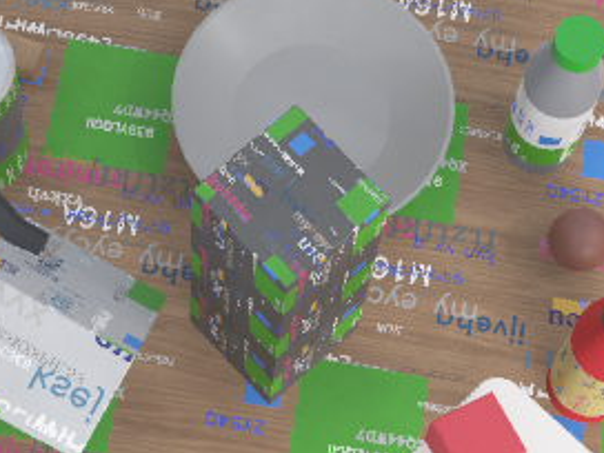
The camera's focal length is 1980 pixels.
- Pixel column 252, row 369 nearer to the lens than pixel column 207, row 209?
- No.
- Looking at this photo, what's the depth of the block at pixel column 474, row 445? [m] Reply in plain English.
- Depth: 1.00 meters.
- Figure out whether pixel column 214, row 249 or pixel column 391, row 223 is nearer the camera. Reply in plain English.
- Closer: pixel column 214, row 249
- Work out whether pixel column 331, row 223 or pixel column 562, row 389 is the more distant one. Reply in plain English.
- Pixel column 562, row 389, it's more distant.
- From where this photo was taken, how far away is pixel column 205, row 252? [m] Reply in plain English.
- Close to 1.08 meters.
